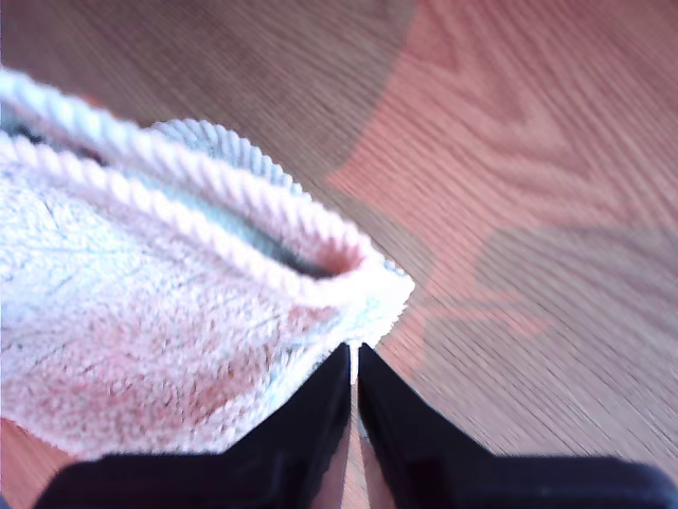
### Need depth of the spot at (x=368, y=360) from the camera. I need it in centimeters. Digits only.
11.6

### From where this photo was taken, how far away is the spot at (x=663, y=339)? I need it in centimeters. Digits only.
19.2

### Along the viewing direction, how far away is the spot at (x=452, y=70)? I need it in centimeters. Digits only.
20.4

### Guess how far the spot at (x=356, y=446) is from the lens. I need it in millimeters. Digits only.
202

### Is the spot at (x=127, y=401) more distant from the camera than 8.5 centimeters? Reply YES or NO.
YES

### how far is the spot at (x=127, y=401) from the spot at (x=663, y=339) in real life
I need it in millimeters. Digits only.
224

